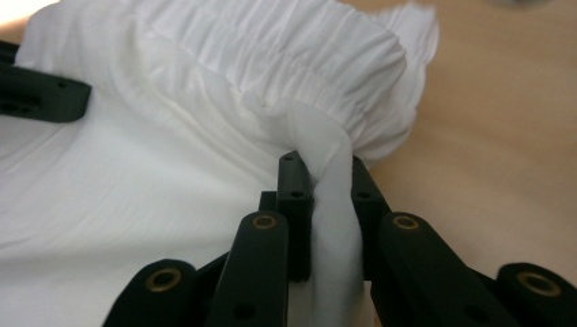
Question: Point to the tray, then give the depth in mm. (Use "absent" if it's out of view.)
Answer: absent

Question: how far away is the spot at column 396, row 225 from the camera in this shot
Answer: 70 mm

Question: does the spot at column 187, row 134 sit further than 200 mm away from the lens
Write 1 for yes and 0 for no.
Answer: 0

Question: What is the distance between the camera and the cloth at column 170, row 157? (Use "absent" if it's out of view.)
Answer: 123 mm

